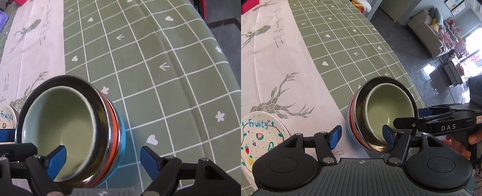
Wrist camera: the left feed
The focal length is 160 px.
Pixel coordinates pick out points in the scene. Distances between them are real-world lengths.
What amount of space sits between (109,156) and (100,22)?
0.963 feet

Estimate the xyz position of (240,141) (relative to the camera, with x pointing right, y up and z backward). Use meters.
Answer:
(0.160, -0.052, -0.165)

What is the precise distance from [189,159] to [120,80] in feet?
0.510

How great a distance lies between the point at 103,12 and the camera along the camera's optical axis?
0.337 metres

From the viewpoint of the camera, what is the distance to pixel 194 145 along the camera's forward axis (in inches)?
7.40

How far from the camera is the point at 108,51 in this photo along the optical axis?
29.0 cm

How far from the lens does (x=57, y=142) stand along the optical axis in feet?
0.555

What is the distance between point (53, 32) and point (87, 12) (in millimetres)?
107

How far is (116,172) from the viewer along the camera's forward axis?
0.683ft

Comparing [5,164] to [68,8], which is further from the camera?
[68,8]

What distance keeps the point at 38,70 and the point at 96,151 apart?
0.998 feet

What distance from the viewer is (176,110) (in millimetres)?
212

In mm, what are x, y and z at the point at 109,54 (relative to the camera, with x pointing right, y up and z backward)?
(-19, 79, -287)

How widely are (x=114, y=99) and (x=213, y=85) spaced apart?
149 millimetres

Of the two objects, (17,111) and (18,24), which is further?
(18,24)

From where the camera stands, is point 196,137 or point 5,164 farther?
point 196,137

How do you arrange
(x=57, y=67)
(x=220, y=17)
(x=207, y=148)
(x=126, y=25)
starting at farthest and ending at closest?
(x=220, y=17) > (x=57, y=67) > (x=126, y=25) > (x=207, y=148)

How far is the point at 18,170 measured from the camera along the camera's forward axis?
0.075m

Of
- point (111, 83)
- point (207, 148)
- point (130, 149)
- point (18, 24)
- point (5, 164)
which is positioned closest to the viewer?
point (5, 164)

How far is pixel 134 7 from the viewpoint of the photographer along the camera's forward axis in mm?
309

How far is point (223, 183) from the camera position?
5.7 cm

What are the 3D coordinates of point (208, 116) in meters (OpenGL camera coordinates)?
(0.117, -0.022, -0.193)

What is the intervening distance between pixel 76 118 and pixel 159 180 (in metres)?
0.121
